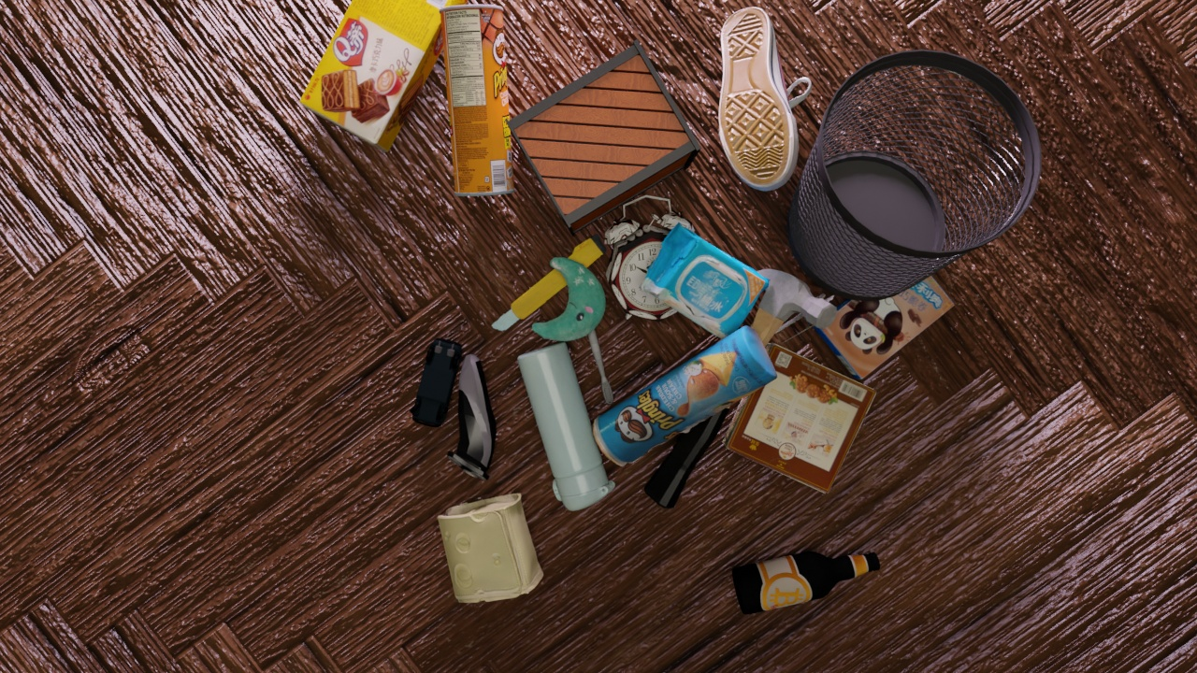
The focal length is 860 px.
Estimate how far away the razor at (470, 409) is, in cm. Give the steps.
Opposite edges: (480, 360), (466, 472)
True size across the view ≈ 14.3 cm
Size in pixels = sqrt((480 - 466)^2 + (472 - 360)^2) = 113 px
Depth = focal length * true size / size in pixels = 860 * 14.3 / 113 = 108.8 cm
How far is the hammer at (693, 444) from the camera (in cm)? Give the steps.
Opposite edges: (792, 275), (669, 508)
True size across the view ≈ 32.7 cm
Size in pixels = sqrt((792 - 669)^2 + (508 - 275)^2) = 263 px
Depth = focal length * true size / size in pixels = 860 * 32.7 / 263 = 106.9 cm
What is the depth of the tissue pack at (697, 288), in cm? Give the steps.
Opposite edges: (657, 255), (750, 311)
True size across the view ≈ 12.8 cm
Size in pixels = sqrt((750 - 657)^2 + (311 - 255)^2) = 109 px
Depth = focal length * true size / size in pixels = 860 * 12.8 / 109 = 101.0 cm
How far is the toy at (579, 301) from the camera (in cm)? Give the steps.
Opposite edges: (581, 263), (559, 341)
True size across the view ≈ 10.2 cm
Size in pixels = sqrt((581 - 559)^2 + (341 - 263)^2) = 81 px
Depth = focal length * true size / size in pixels = 860 * 10.2 / 81 = 108.3 cm
